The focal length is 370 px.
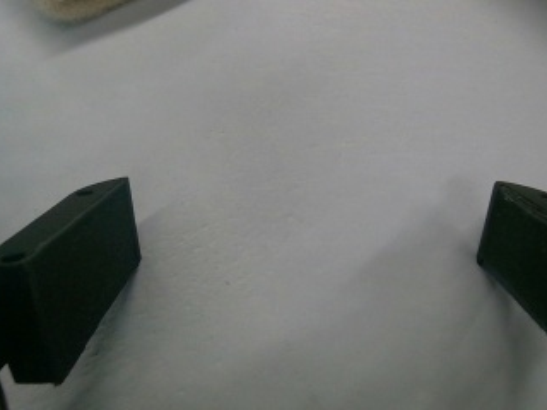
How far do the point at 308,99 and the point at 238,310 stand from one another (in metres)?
0.070

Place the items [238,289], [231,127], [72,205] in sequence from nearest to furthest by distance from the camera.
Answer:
1. [72,205]
2. [238,289]
3. [231,127]

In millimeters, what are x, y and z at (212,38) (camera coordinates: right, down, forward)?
(-21, -59, 132)

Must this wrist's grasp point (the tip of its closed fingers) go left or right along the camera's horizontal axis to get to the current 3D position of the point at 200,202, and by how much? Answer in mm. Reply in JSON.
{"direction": "left", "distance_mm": 34}

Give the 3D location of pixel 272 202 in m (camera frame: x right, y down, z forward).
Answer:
(0.000, -0.001, 0.106)

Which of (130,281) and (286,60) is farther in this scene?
(286,60)

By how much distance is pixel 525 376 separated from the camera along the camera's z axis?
8.6cm

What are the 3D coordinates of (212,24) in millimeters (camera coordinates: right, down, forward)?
(-22, -65, 135)

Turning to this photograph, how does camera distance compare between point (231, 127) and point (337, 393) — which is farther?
point (231, 127)

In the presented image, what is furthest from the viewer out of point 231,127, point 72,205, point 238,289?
point 231,127

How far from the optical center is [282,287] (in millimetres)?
96

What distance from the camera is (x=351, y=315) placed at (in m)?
0.093

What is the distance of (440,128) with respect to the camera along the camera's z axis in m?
0.117

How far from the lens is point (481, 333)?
0.297ft

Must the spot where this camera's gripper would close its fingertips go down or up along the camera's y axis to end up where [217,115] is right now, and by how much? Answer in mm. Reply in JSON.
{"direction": "up", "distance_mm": 30}

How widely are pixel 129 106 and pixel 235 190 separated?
0.151 ft

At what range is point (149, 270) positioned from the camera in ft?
0.320

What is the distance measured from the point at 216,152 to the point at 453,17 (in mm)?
105

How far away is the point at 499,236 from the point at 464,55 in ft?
0.266

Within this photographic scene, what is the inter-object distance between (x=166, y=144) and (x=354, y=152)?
0.057m

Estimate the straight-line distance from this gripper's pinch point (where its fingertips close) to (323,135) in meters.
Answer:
0.024

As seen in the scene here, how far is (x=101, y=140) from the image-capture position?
0.114 m

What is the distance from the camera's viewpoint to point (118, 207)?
0.083 m

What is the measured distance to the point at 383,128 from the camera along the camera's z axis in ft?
0.382

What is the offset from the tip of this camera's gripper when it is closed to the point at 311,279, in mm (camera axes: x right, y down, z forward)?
(-4, 17, -15)

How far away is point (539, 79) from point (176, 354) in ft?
0.477

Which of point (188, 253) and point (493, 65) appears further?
point (493, 65)
